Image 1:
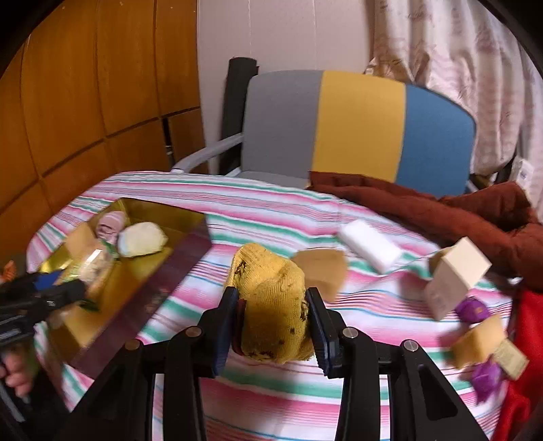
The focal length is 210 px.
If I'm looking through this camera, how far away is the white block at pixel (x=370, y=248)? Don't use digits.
twenty-seven centimetres
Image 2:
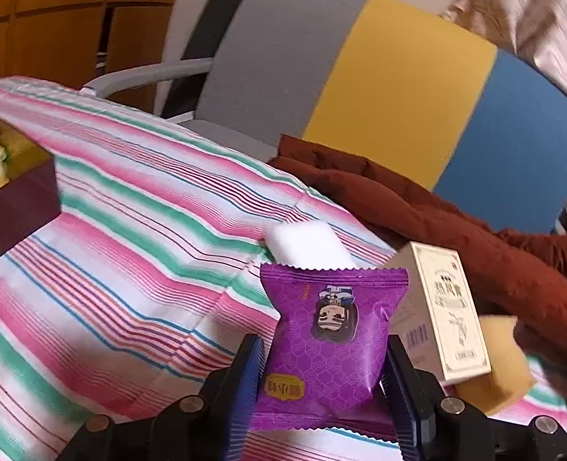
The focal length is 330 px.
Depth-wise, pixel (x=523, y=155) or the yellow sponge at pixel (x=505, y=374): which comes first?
the yellow sponge at pixel (x=505, y=374)
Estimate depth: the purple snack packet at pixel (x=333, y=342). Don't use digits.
ten centimetres
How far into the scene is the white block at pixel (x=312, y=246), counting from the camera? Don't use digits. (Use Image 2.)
twenty-five centimetres
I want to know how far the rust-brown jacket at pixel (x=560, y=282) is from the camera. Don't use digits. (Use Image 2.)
twenty-two centimetres
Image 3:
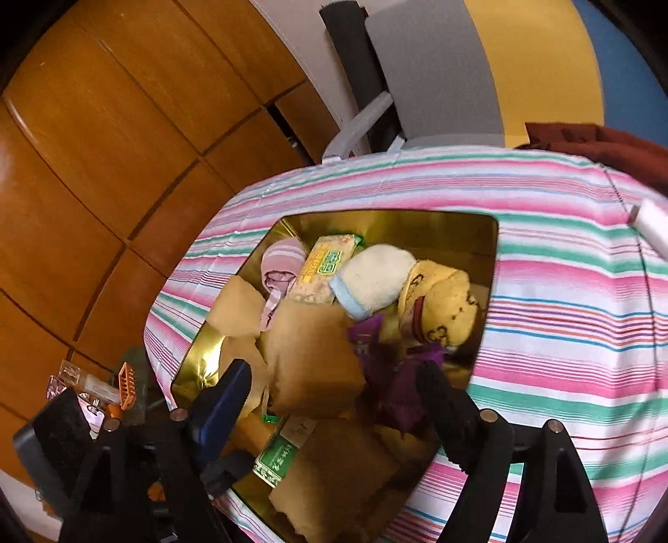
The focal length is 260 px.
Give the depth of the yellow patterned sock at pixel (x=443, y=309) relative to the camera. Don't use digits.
fifteen centimetres
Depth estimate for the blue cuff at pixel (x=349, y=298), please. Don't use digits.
twenty-one centimetres
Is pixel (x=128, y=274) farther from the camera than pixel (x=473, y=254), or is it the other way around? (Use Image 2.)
pixel (x=473, y=254)
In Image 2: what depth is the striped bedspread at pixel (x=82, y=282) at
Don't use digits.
twenty centimetres
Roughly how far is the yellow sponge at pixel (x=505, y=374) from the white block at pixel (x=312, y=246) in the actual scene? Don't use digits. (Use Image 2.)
eighteen centimetres
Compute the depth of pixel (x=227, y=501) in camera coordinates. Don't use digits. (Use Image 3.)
eighteen centimetres
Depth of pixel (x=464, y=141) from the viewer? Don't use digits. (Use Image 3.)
sixty-three centimetres
